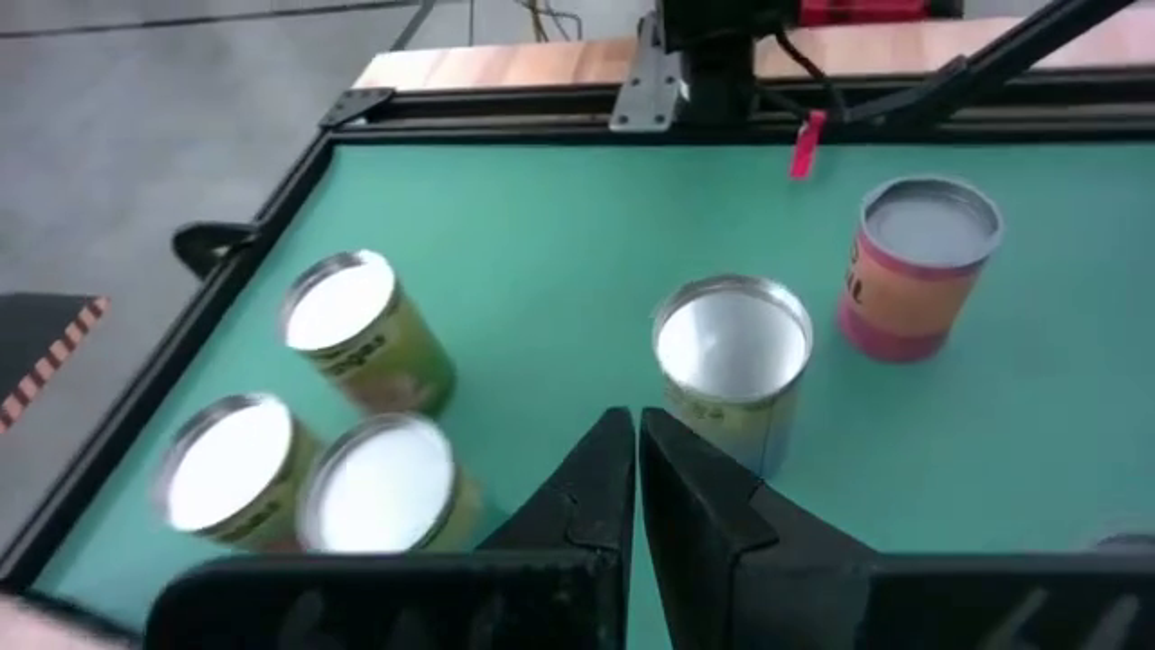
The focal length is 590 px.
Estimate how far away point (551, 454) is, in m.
0.338
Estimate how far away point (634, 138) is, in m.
0.476
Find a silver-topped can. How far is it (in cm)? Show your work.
Location: (239, 459)
Edge pixels: (222, 543), (249, 394)
Span in the image = √((249 - 222)² + (543 - 394)²) = 151 px
Actual span ≈ 6.8 cm
Depth = focal length · actual span / span in the image = 590 · 6.8 / 151 = 26.6 cm
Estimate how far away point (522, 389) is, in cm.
36.7
